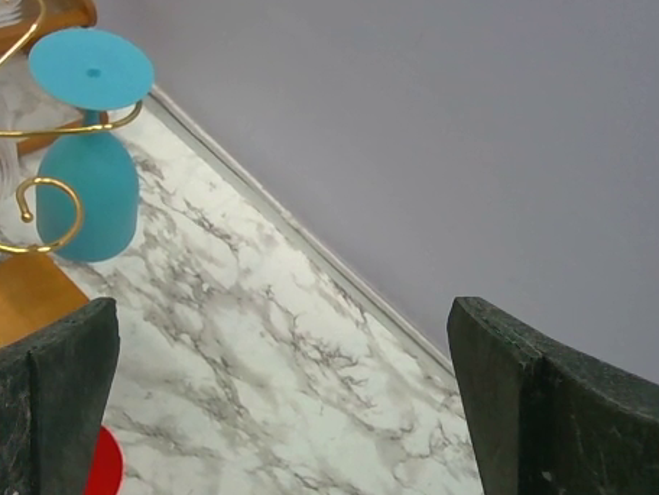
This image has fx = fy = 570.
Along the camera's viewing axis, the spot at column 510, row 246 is 25 inches out.
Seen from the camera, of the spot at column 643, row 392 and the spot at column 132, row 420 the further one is the spot at column 132, row 420.
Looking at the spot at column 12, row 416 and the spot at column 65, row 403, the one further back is the spot at column 65, row 403.
